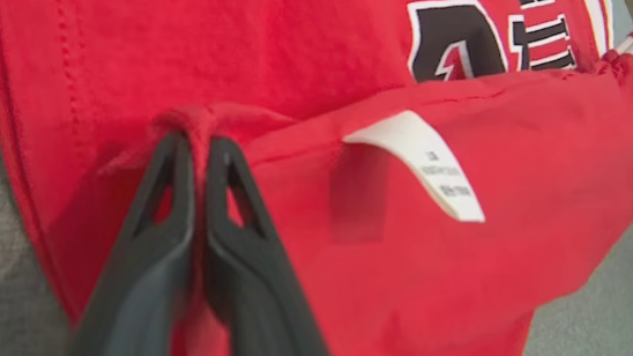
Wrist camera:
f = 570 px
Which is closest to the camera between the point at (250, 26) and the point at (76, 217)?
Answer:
That would be the point at (76, 217).
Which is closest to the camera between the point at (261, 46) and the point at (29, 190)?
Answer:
That would be the point at (29, 190).
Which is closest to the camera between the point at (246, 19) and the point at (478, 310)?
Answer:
That would be the point at (246, 19).
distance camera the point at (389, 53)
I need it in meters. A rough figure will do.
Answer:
It's about 0.17 m away.
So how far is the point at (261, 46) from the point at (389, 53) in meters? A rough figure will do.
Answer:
My estimate is 0.04 m.
